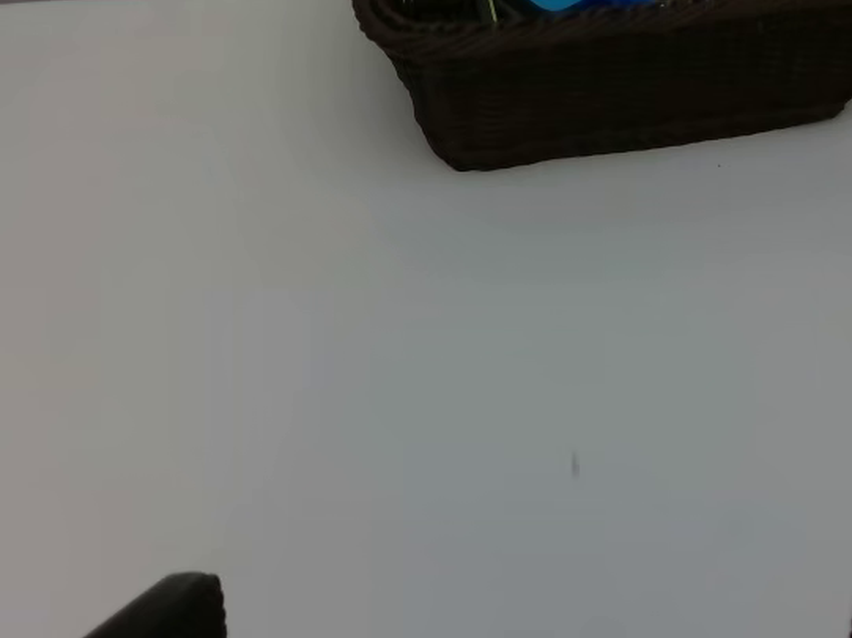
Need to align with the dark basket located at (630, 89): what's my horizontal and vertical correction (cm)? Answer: Right by 6.0 cm, up by 1.5 cm.
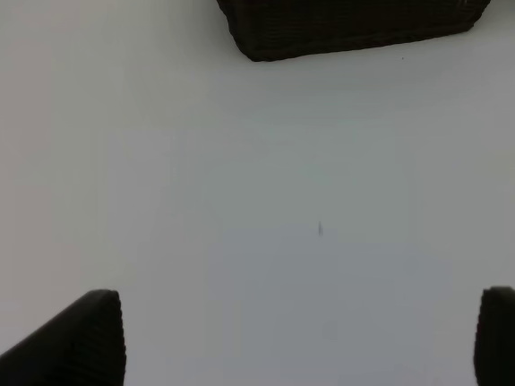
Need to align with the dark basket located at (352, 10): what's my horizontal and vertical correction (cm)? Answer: Right by 5.9 cm, up by 2.0 cm.
